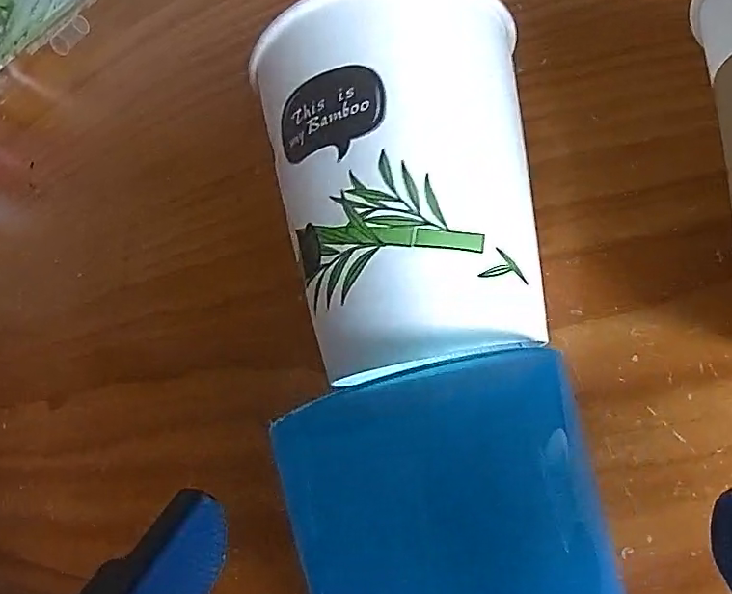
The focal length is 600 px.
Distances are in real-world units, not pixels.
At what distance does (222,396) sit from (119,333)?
7.1 centimetres

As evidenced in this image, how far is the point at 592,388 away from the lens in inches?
5.62

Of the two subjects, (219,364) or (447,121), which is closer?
(447,121)

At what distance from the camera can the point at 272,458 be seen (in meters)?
0.187

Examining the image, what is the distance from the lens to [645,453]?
13.2cm

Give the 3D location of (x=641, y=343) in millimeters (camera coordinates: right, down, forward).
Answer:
(69, 12, 139)

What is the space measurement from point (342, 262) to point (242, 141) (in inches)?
5.04

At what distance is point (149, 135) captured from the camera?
26.6 cm

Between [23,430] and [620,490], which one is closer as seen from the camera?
[620,490]

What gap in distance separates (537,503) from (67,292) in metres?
0.255

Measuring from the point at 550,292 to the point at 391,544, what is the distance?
8.2cm

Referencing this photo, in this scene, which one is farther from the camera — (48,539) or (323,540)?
(48,539)

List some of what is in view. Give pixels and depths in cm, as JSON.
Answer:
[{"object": "blue plastic cup", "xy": [463, 584], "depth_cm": 9.7}, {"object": "upright panda paper cup", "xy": [405, 161], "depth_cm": 11.8}]

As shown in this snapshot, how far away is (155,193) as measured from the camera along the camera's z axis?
250 mm

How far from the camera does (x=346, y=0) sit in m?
0.122

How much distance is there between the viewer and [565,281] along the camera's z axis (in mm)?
153

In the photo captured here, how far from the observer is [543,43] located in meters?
0.173

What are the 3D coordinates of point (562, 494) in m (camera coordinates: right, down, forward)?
(0.035, 0.036, 0.100)
